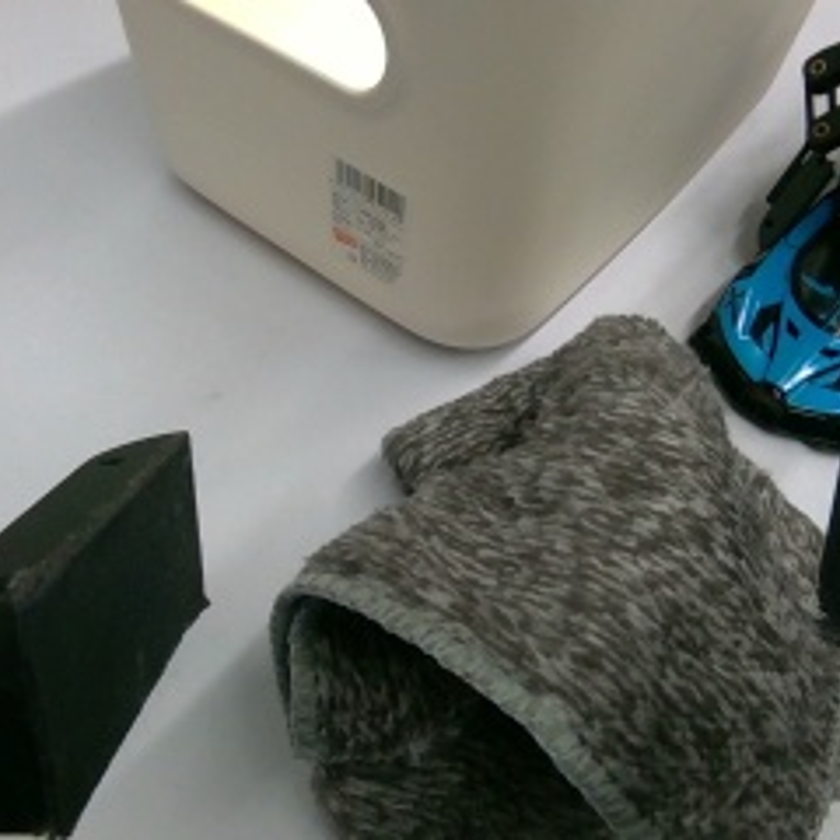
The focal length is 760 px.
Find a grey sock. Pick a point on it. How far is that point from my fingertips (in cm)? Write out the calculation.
Where the fingertips would meet: at (509, 470), depth ≈ 11.4 cm
Grey sock: at (596, 593), depth ≈ 12.3 cm
Forward = object depth - fingertip depth = 12.3 - 11.4 = 0.9 cm
Right of the fingertips ≈ 1.5 cm
Down from the fingertips ≈ 2.1 cm
Straight-line distance = √(forward² + right² + down²) = √(0.9² + 1.5² + 2.1²) = 2.7 cm
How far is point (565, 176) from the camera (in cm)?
20.0
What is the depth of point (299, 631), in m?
0.137
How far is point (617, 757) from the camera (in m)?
0.111
